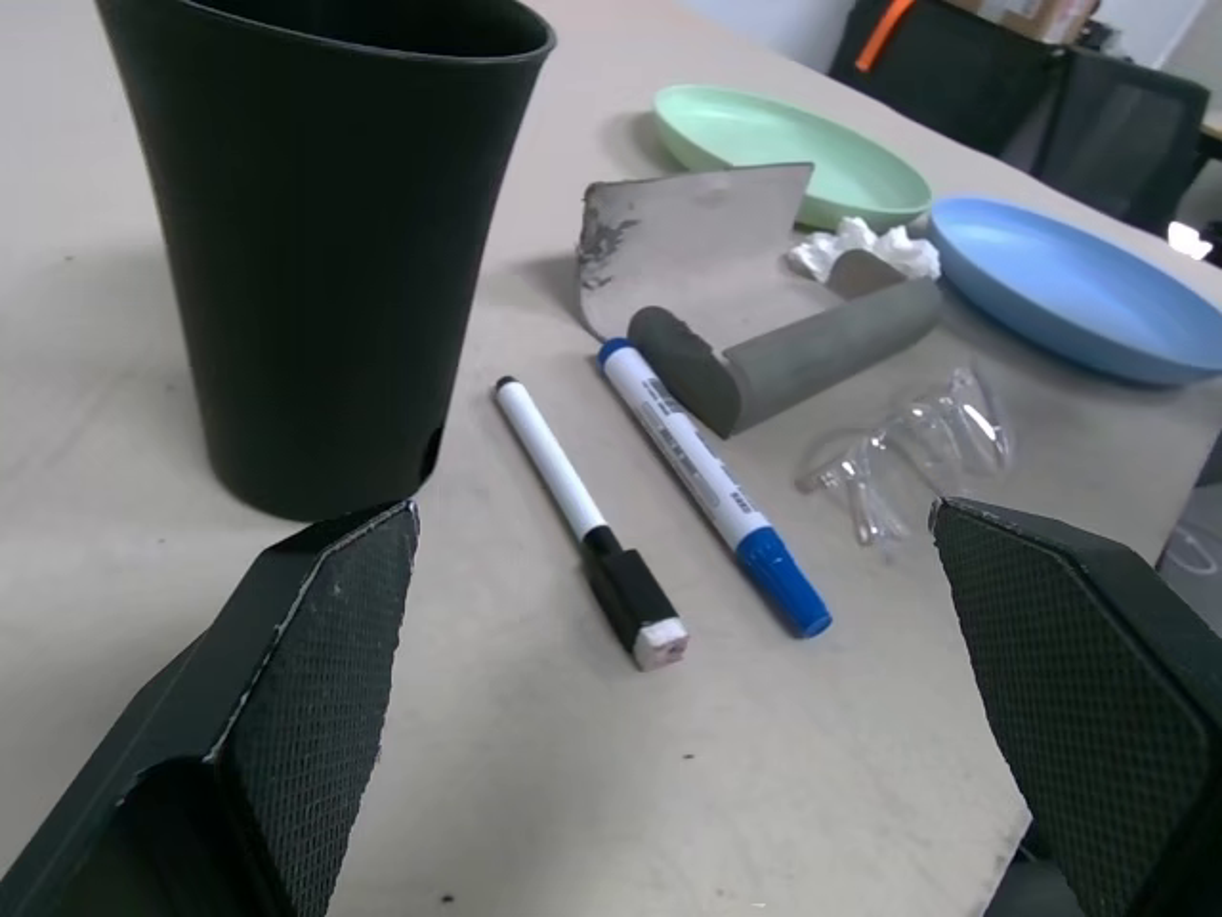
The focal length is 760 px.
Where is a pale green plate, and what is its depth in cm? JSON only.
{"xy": [715, 128], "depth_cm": 43.4}
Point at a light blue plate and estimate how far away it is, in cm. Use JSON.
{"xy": [1072, 277], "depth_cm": 42.4}
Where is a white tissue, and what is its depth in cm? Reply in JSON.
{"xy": [913, 256], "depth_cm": 31.5}
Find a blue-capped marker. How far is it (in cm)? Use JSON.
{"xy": [739, 524], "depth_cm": 18.0}
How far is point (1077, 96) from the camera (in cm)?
98.5
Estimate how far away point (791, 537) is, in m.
0.20
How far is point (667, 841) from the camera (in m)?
0.12
